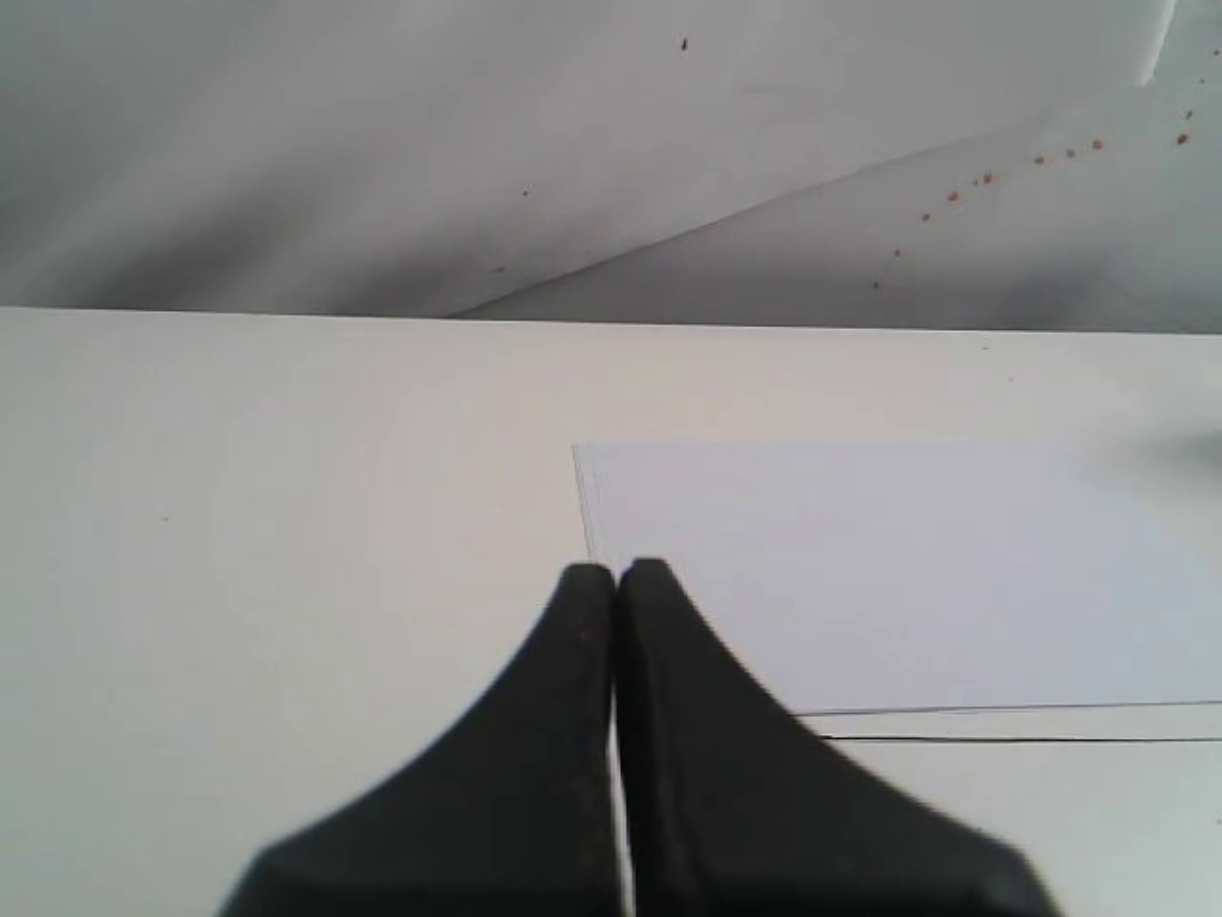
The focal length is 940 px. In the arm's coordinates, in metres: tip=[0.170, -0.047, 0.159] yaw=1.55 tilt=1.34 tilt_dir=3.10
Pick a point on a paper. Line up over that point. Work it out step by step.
Paper: at (898, 570)
Where the gripper would land: below the image
Offset right in the image ~ 0.161 m
Offset up in the image ~ 0.262 m
Image right, in the arm's axes = (cos(yaw), sin(yaw)) = (cos(1.55), sin(1.55)) = (0.021, 1.000)
Image up, in the arm's axes = (-sin(yaw), cos(yaw)) = (-1.000, 0.021)
Move = offset right * image right + offset up * image up = 0.161 * (0.021, 1.000) + 0.262 * (-1.000, 0.021) = (-0.259, 0.167) m
Goal = tip + move = (0.170, -0.047) + (-0.259, 0.167) = (-0.089, 0.120) m
Length of the move = sqrt((-0.259)**2 + 0.167**2) = 0.308 m
Lined up to begin with (within 0.02 m)? 0.308 >= 0.02, so no
